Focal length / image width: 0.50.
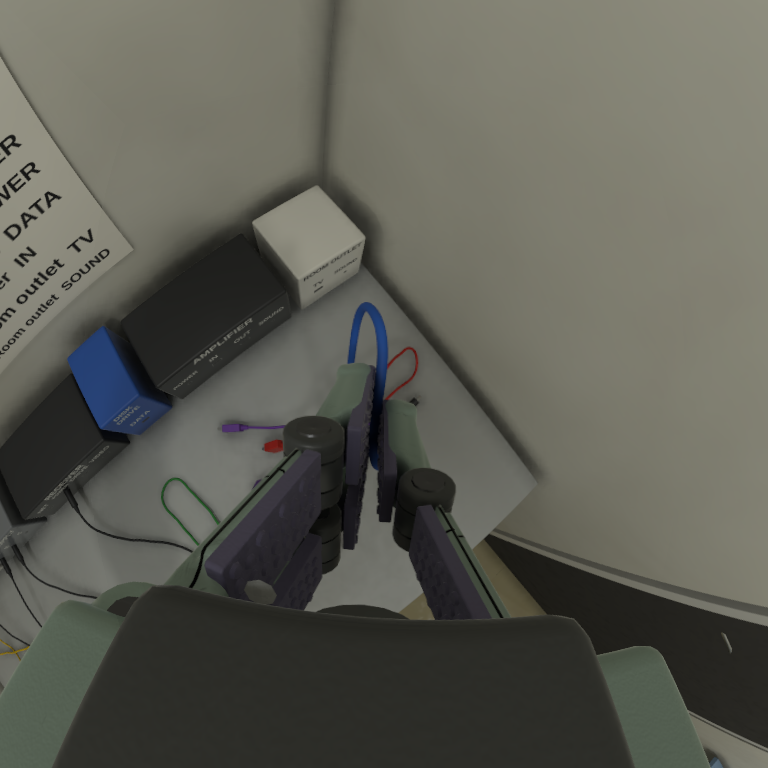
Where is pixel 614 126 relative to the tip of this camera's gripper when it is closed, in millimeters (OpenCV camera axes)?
(152, -186, 45)

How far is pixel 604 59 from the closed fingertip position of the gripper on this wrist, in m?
0.257

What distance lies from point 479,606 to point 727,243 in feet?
0.840

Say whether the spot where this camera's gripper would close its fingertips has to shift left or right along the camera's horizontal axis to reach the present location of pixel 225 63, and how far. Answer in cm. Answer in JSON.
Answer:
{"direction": "left", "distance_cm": 14.9}

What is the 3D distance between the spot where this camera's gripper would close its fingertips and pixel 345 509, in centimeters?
3.3

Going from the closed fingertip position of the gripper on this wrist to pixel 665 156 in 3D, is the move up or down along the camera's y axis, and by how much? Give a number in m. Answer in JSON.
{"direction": "up", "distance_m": 0.160}

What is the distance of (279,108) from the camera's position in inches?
14.12

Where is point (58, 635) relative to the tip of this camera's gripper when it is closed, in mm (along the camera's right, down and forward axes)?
(-36, 11, -104)

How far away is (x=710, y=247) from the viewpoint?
0.567ft

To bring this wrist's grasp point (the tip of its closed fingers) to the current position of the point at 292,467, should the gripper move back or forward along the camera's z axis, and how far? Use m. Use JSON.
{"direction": "back", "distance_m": 0.056}

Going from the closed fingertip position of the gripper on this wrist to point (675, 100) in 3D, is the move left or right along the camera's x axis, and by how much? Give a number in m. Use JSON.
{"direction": "right", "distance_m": 0.170}

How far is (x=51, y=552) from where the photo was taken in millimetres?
432

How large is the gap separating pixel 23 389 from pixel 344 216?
1.801ft

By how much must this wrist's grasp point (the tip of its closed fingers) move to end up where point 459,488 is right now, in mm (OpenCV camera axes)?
(120, 141, 437)

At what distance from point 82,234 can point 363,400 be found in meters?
0.408

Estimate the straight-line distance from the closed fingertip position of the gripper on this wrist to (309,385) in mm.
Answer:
444

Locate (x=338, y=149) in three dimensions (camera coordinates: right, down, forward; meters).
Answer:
(-0.063, -0.322, 0.457)

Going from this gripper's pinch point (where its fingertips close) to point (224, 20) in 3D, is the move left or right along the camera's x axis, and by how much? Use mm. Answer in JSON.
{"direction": "left", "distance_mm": 137}

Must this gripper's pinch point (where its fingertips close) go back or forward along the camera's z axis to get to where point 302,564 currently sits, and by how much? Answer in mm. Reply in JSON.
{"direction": "back", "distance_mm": 49}

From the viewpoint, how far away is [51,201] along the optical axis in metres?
0.236
